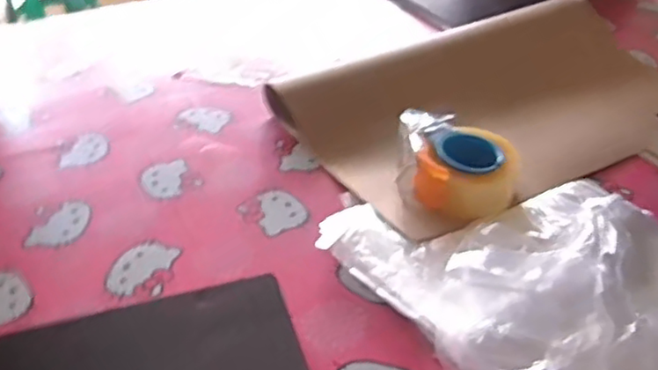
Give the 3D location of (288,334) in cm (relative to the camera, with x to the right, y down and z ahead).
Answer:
(-3.6, 13.3, 56.3)

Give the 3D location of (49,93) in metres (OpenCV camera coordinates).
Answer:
(-0.448, -0.146, 1.013)

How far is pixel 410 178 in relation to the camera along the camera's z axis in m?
0.755

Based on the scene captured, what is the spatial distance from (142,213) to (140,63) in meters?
0.397

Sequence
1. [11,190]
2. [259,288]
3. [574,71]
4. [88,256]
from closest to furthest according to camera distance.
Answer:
[259,288], [88,256], [11,190], [574,71]

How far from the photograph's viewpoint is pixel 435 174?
73.2cm

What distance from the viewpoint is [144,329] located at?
0.574 m

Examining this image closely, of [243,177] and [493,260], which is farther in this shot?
[243,177]

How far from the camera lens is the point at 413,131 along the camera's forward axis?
0.798m

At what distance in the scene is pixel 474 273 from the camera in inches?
24.99

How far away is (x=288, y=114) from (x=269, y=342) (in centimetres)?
42.8

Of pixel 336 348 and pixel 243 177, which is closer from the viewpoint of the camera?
pixel 336 348

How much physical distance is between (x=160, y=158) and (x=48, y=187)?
0.474 ft

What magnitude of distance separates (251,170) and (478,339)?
0.389 metres

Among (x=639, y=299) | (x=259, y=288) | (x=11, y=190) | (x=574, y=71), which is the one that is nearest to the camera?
(x=259, y=288)

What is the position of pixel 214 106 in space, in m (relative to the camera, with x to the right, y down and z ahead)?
(-0.175, -0.120, 0.962)

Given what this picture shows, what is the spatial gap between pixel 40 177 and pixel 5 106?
0.237 m

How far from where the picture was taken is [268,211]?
0.774 m

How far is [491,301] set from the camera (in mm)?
619

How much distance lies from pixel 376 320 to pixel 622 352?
0.230 metres

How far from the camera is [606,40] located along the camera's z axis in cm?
96.9

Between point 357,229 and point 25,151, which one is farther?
point 25,151

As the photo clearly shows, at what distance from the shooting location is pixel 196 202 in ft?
2.579
